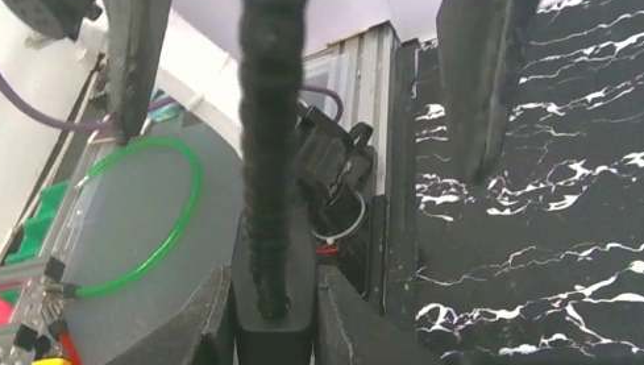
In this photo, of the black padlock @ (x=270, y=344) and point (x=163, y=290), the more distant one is point (x=163, y=290).
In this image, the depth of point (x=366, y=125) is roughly 0.636 metres.
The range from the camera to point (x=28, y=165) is 2.349 metres.
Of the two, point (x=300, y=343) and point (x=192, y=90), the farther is point (x=192, y=90).
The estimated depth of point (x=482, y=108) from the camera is 0.131 metres.
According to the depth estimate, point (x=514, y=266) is 0.502 metres from the camera.
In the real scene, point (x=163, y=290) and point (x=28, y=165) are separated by 1.977 metres, point to point.
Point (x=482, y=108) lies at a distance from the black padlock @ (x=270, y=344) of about 0.070 metres.
